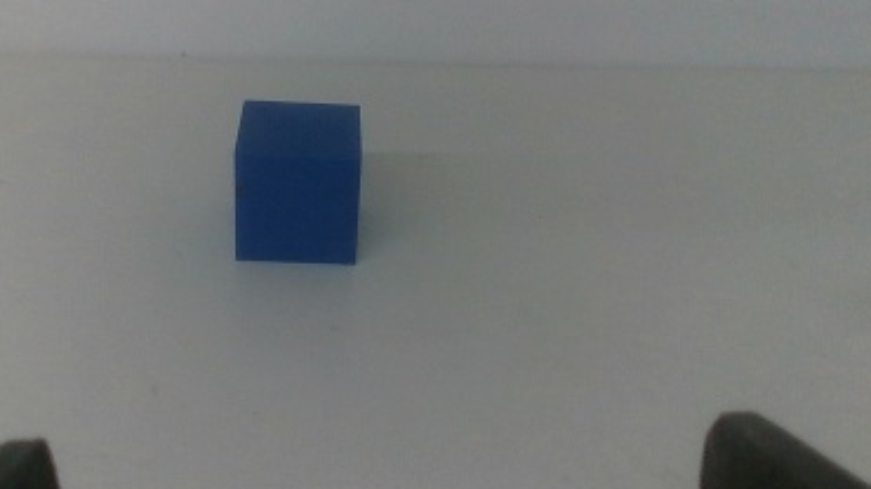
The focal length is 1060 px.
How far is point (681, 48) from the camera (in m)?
0.631
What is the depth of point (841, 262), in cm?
46.1
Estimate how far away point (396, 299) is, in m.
0.423
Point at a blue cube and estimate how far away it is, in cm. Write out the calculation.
Location: (300, 182)
Edges: (297, 102), (297, 262)
Apparent size = 262 - 102 = 160 px
Physical size ~ 6.8 cm
Distance = focal length * physical size / apparent size = 1060 * 6.8 / 160 = 45.0 cm
